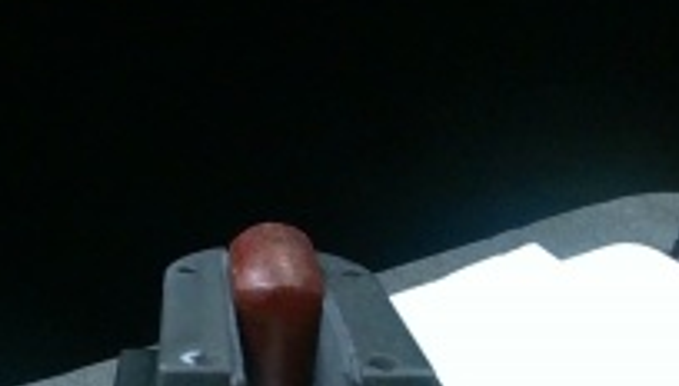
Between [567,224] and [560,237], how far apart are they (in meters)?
0.05

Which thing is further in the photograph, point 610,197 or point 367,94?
point 610,197

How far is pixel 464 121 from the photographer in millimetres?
1288

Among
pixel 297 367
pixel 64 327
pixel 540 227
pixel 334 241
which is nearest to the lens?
pixel 297 367

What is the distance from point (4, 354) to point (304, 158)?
0.58 meters

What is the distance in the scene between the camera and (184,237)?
44.91 inches

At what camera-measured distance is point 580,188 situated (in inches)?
58.36

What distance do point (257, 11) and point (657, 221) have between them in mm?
949

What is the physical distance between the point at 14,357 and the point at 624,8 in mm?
1156

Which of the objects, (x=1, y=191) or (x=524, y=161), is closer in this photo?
(x=1, y=191)

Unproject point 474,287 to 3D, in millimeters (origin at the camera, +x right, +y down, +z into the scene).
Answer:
(93, 69, 544)

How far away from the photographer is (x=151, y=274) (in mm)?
1142

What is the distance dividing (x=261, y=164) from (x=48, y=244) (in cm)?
35.3

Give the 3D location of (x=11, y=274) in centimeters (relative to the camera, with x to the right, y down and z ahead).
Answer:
(-49.8, 12.2, 103.0)

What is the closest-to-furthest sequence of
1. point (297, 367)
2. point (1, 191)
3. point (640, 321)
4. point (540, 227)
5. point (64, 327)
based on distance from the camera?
point (297, 367)
point (640, 321)
point (1, 191)
point (64, 327)
point (540, 227)

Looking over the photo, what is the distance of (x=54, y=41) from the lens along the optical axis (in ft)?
3.02

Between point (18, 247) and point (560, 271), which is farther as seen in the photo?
point (18, 247)

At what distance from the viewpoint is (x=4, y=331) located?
3.499 ft

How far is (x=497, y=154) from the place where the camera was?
4.452ft

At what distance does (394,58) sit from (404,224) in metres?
0.31

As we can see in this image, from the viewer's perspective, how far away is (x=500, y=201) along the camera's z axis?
4.625 feet

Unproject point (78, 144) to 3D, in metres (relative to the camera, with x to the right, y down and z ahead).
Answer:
(-0.371, -0.071, 0.994)

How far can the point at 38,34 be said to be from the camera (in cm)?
90.8
